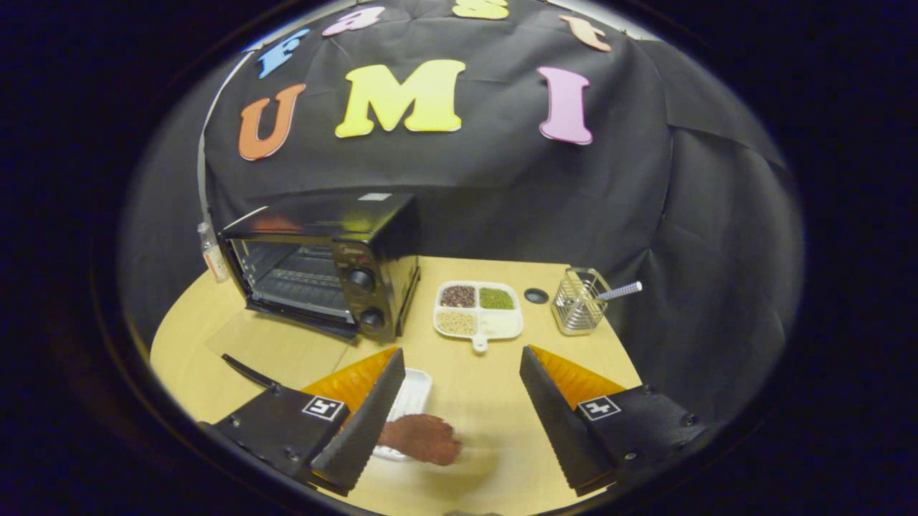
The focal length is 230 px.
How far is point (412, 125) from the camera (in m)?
0.510
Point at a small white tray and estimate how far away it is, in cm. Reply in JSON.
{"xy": [413, 393], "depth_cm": 24.4}
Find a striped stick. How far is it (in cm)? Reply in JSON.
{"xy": [620, 291], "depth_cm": 32.0}
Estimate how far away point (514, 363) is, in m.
0.314
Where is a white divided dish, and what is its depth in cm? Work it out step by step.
Pixel: (478, 309)
Opposite edges: (433, 316), (523, 316)
Apparent span = 523 - 433 = 90 px
Physical span ≈ 16.1 cm
Depth = focal length × physical span / apparent span = 230 × 16.1 / 90 = 41.1 cm
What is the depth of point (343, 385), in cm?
8.7
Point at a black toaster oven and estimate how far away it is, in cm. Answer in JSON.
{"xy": [338, 266], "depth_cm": 25.3}
